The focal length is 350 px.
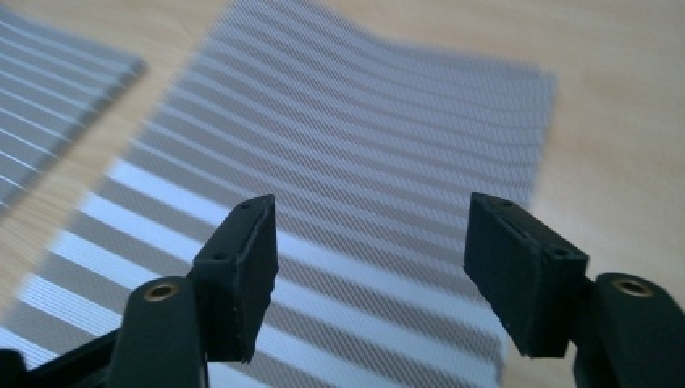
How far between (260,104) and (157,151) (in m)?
0.072

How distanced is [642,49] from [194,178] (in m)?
0.306

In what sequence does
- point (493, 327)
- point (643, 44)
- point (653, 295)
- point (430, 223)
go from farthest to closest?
point (643, 44)
point (430, 223)
point (493, 327)
point (653, 295)

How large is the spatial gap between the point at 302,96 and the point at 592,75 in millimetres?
191

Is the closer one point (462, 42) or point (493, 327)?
point (493, 327)

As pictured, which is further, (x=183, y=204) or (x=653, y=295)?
(x=183, y=204)

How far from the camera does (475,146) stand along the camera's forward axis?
0.207m

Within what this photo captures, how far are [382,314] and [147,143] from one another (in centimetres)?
18.0

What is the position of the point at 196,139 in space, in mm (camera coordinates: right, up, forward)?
(-93, 35, 224)

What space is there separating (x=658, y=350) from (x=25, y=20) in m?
0.426

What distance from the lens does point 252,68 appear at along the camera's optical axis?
250 mm

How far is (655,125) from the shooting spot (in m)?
0.206

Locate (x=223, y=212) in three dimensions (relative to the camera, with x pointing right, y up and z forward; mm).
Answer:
(-66, -10, 198)

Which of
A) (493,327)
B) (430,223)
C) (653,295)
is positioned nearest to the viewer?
(653,295)

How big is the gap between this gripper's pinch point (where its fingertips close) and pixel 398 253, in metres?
0.075

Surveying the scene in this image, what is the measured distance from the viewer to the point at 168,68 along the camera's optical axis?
0.256 metres

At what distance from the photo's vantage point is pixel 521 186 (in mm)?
193

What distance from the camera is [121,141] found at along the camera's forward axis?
0.227m

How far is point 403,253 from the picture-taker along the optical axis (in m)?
0.181

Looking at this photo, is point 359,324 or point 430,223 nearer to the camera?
point 359,324

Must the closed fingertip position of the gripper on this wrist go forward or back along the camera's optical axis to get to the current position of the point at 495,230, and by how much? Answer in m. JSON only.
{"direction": "back", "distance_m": 0.026}

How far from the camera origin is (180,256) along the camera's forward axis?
188 mm

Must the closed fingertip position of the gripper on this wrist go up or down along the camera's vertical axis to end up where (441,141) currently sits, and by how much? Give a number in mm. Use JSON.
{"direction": "up", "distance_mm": 40}

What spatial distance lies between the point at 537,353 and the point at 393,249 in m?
0.110

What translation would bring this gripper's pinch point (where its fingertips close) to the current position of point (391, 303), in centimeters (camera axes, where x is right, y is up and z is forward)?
(1.6, -4.4, 5.7)

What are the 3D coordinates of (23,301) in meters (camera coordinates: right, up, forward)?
(-0.166, -0.056, 0.182)

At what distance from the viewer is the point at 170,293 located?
0.065 m
